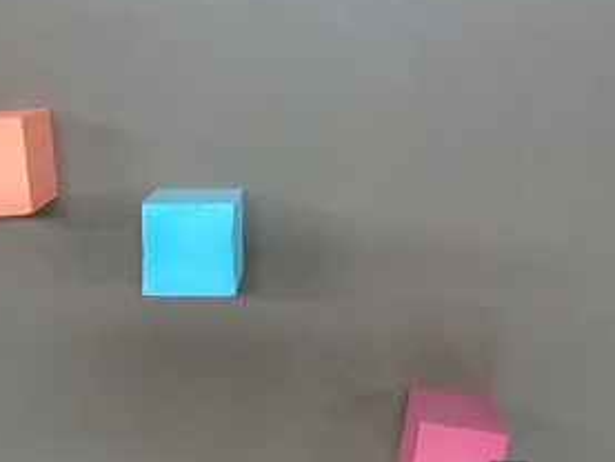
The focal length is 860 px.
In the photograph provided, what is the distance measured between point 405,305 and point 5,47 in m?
0.330

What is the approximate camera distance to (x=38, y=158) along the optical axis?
0.562 m

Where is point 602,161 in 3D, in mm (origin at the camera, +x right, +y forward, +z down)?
(203, 593, -49)

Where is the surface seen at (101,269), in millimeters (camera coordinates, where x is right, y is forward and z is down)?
(-147, 612, 27)

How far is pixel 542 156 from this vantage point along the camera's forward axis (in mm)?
593

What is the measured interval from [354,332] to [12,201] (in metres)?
0.251

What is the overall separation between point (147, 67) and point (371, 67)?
6.02 inches

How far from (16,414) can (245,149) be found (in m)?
0.258

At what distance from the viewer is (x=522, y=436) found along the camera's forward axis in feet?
2.095

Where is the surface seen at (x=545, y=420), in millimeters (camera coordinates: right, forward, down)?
(171, 636, 136)

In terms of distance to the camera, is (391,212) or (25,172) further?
(391,212)

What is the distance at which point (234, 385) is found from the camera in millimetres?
631

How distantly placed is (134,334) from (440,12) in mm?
311

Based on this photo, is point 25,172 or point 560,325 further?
point 560,325

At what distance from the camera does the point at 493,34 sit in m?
0.574

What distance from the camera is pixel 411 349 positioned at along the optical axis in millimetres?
624

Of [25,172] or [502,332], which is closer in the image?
[25,172]

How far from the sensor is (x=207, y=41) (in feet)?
1.887

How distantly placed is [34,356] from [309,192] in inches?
9.15

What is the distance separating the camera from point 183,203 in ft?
1.769

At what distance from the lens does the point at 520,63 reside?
0.578 meters
